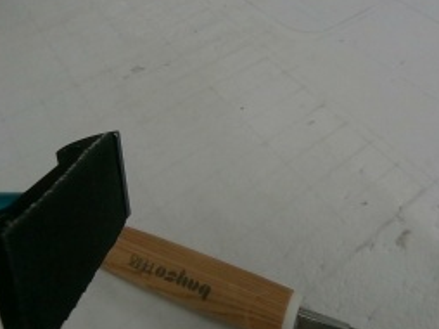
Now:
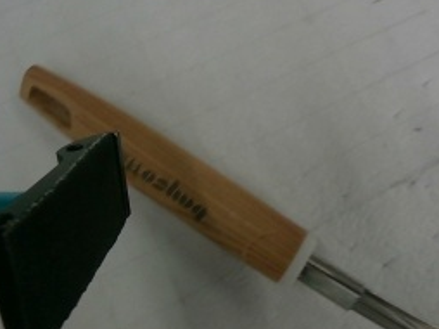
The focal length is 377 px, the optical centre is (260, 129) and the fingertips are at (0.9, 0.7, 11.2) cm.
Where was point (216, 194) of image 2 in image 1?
[217, 274]
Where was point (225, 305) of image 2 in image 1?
out of view
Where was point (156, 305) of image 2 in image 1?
out of view
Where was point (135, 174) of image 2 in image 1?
[150, 273]
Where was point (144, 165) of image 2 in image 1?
[156, 263]
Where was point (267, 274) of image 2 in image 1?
out of view
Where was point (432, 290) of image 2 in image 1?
out of view
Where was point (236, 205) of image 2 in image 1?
[234, 278]
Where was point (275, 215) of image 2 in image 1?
[266, 281]
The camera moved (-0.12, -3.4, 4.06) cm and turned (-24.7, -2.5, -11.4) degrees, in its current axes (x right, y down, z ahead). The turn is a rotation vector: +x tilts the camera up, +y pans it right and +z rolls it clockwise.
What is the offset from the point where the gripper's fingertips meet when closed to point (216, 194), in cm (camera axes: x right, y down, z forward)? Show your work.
In image 1: (217, 274)
Lens distortion: small
With the camera's turn undone = (217, 274) rotated by (24.7, 2.5, 11.4) degrees = (226, 97)
Disparity in y = 97 − 194 = -97 px
Pixels from centre = 97 − 129 = -32 px
Depth = (focal length × move down − pixels from centre × move ahead) / disparity = (377 × (-3.4) − (-32) × 4.06) / (-97) = (-1281.8 − (-129.92)) / (-97) = -1151.88 / (-97) = 11.9 cm
Right of the camera = (x − centre x) × depth / focal length = (216 − 260) × 11.9 / 377 = -1.4 cm
Down from the camera = (y − centre y) × depth / focal length = (194 − 129) × 11.9 / 377 = 2.1 cm
From the fingertips = (right, down, depth) − fingertips = (-1.4, 2.1, 11.9) − (0.9, 0.7, 11.2) = (-2.3, 1.4, 0.7) cm
Would closing now pinch that exact spot? maybe
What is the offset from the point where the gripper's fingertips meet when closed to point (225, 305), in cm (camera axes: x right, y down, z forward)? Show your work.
In image 1: out of view, so can't triangulate
Depth by eye ≈ 13.0 cm
Right of the camera = (x − centre x) × depth / focal length = (225 − 260) × 13.0 / 377 = -1.2 cm
Down from the camera = (y − centre y) × depth / focal length = (305 − 129) × 13.0 / 377 = 6.1 cm
From the fingertips = (right, down, depth) − fingertips = (-1.2, 6.1, 13.0) − (0.9, 0.7, 11.2) = (-2.1, 5.4, 1.8) cm
Would closing now pinch that exact spot? no
